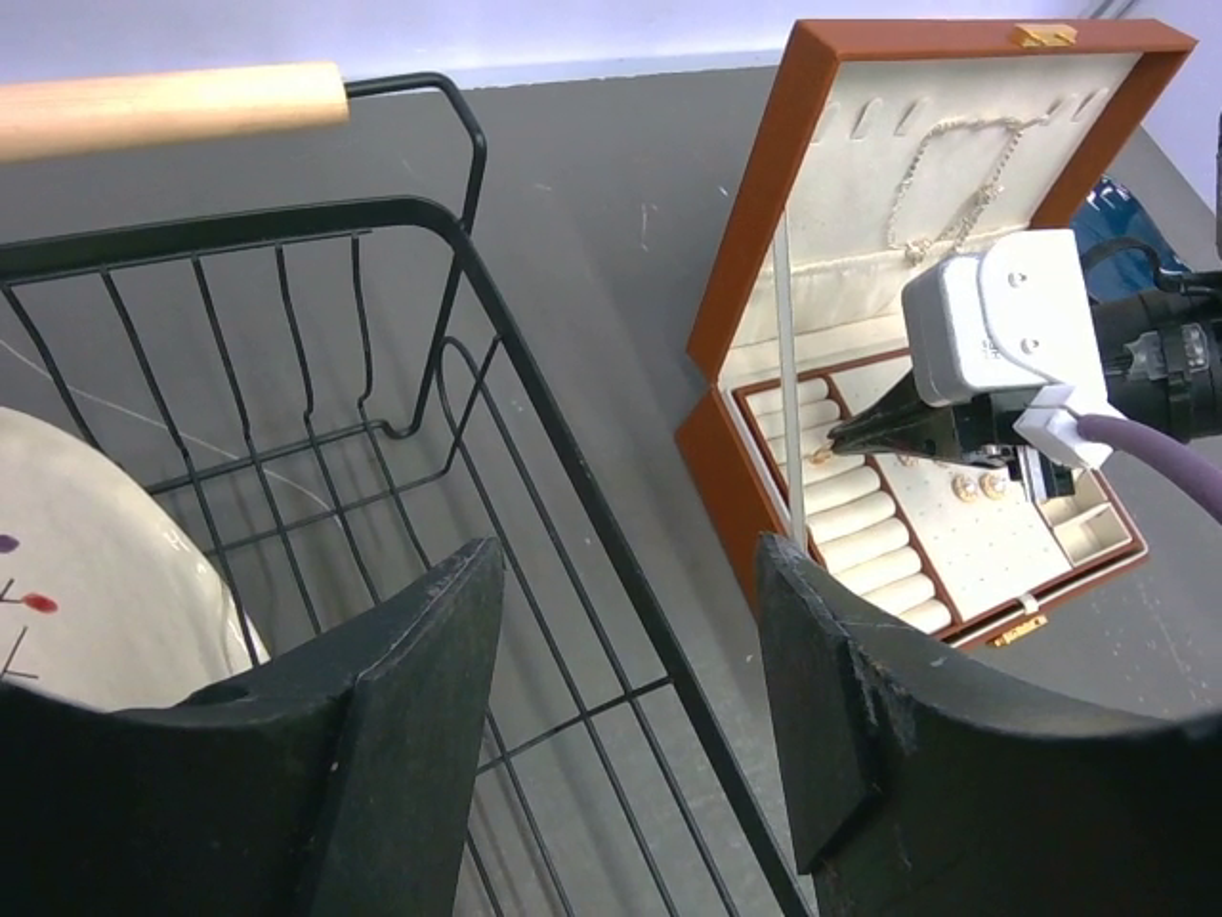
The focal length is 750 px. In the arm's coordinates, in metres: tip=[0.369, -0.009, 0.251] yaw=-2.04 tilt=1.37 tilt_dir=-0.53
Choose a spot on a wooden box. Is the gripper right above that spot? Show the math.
Wooden box: at (923, 138)
Spot straight below the gripper: (498, 728)
Error right in the image: about 0.158 m
Error up in the image: about 0.243 m
Image right, in the arm's axes = (cos(yaw), sin(yaw)) = (cos(-2.04), sin(-2.04)) = (-0.452, -0.892)
Image up, in the arm's axes = (-sin(yaw), cos(yaw)) = (0.892, -0.452)
Move = error right * image right + error up * image up = 0.158 * (-0.452, -0.892) + 0.243 * (0.892, -0.452) = (0.145, -0.251) m
New position = tip + move = (0.369, -0.009) + (0.145, -0.251) = (0.514, -0.260) m
Length of the move = sqrt(0.145^2 + (-0.251)^2) = 0.290 m
Lined up (within 0.02 m)? 0.290 >= 0.02, so no
